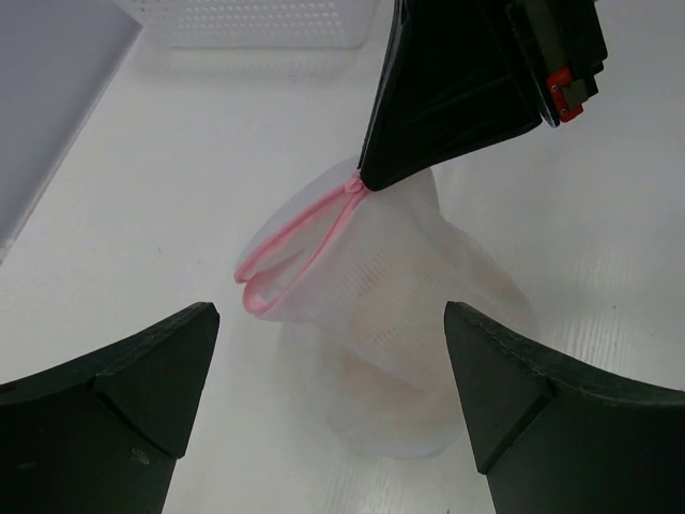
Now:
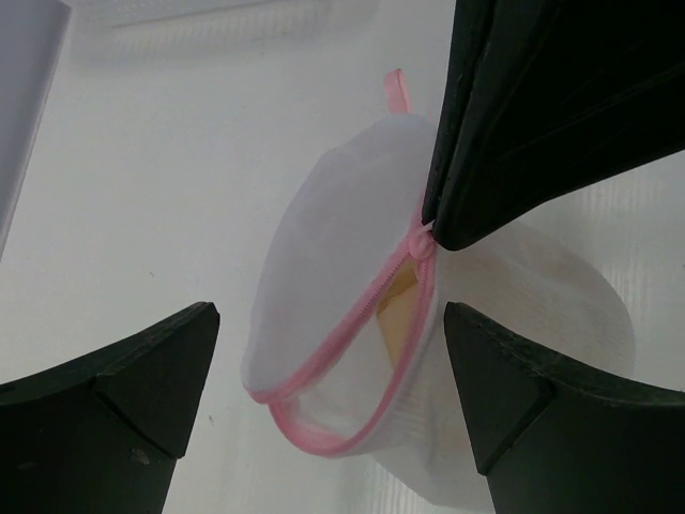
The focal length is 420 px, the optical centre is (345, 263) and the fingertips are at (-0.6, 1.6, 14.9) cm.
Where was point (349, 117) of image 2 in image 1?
[354, 145]
